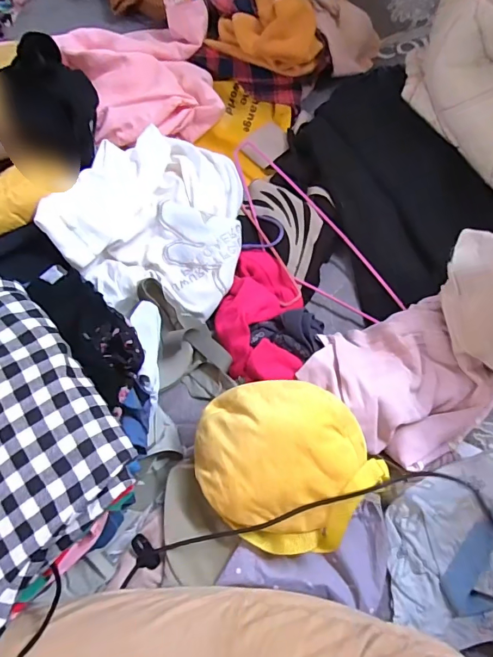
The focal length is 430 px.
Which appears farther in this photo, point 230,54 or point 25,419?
point 230,54

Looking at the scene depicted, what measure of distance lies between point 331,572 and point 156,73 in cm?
79.5

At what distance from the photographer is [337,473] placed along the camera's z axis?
0.433m

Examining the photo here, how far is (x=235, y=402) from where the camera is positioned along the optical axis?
47.8 centimetres

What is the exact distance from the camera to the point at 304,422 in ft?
1.431

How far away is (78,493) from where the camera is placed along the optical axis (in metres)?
0.359

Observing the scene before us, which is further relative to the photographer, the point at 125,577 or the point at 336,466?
the point at 125,577

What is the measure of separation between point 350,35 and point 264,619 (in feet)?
2.866

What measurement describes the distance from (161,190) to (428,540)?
22.73 inches

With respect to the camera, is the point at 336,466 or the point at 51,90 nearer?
the point at 336,466

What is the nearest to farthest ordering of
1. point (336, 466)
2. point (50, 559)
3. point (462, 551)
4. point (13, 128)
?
point (50, 559), point (336, 466), point (462, 551), point (13, 128)

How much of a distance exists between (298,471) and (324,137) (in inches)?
20.64

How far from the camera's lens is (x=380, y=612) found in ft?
1.573

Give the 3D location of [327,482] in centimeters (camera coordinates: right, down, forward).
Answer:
(8.1, 15.3, 43.1)

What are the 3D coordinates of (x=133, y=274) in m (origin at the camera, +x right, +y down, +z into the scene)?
(-0.162, -0.077, 0.619)

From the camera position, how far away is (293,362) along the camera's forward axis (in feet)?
1.726

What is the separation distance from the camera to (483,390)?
1.763ft

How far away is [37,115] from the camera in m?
0.609

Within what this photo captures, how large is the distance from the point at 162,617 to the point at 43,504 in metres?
0.165

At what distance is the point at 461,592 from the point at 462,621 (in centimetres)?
2.7

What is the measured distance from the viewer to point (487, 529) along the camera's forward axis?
1.576 feet

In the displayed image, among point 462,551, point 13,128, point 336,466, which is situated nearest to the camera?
point 336,466

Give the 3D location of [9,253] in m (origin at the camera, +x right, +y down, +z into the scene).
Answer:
(-0.329, -0.104, 0.600)
